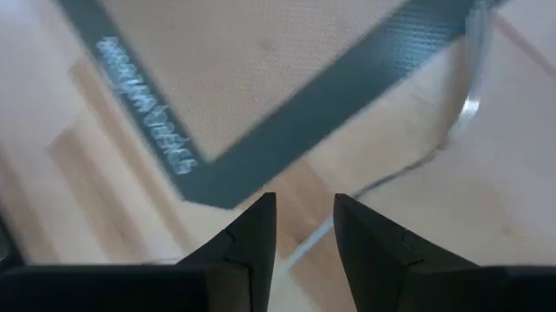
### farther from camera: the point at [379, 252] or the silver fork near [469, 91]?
The silver fork near [469, 91]

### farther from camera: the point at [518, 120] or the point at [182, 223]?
The point at [182, 223]

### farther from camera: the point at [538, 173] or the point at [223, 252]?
The point at [538, 173]

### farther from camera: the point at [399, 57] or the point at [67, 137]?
The point at [67, 137]

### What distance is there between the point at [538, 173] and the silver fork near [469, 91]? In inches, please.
1.5 inches

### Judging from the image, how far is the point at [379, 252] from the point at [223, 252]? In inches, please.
1.4 inches

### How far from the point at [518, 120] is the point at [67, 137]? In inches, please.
8.9 inches

